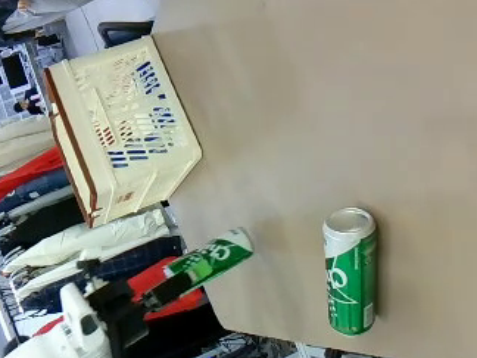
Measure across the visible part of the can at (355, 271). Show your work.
Actual size ≈ 5.1 cm
Edge pixels: (326, 271), (376, 271)
Size in the image = 376 - 326 = 50 px
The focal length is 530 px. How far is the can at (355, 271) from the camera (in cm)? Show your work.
Distance = focal length × actual size / size in the image = 530 × 5.1 / 50 = 54.1 cm
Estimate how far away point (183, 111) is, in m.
0.911
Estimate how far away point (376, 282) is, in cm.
53.5
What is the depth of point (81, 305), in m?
0.678
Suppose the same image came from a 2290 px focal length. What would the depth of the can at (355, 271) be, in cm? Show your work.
Distance = focal length × actual size / size in the image = 2290 × 5.1 / 50 = 233.6 cm
